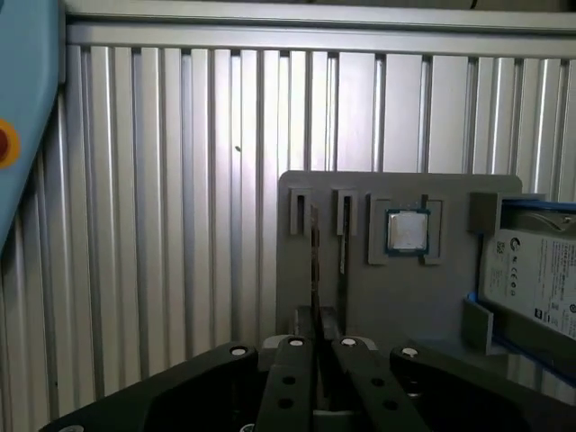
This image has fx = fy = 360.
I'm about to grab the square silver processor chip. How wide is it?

Roughly 3.2 centimetres.

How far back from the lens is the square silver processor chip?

Estimated at 28.3 centimetres.

